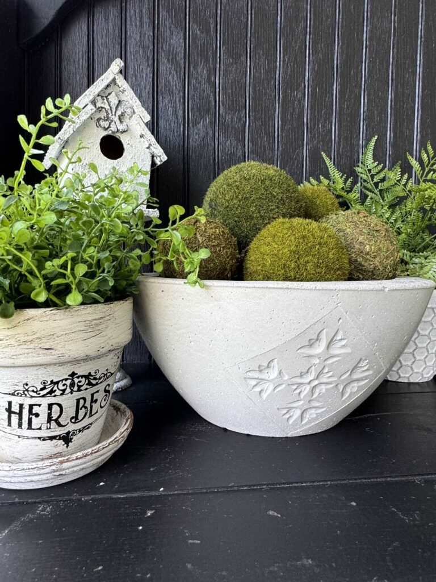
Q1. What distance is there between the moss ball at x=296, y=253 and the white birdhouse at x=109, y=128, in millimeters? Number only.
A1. 294

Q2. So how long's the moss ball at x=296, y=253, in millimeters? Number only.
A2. 86

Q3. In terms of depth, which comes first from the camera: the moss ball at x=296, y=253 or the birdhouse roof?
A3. moss ball

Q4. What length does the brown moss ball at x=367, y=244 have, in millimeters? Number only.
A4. 82

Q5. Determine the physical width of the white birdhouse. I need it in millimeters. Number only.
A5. 144

